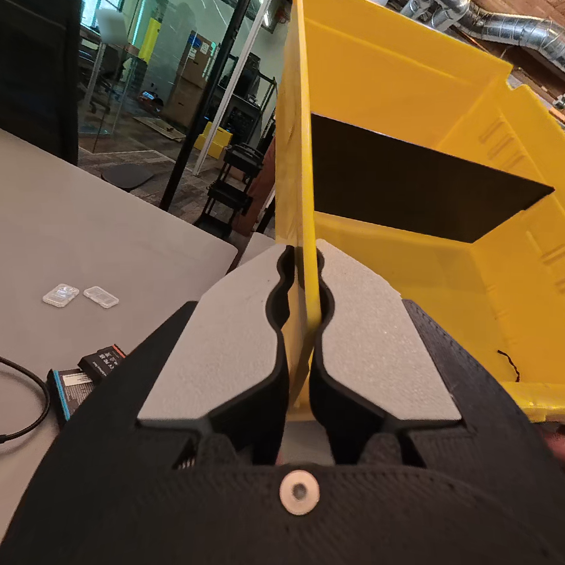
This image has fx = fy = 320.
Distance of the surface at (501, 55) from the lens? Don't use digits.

One hundred twenty-nine inches

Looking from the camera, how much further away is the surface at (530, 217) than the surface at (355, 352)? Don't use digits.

Six inches

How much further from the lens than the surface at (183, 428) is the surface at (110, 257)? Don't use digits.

Seventeen inches

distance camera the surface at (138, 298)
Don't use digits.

Eighteen inches

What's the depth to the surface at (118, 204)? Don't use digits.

Twenty-six inches

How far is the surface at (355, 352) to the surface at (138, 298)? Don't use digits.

Seventeen inches

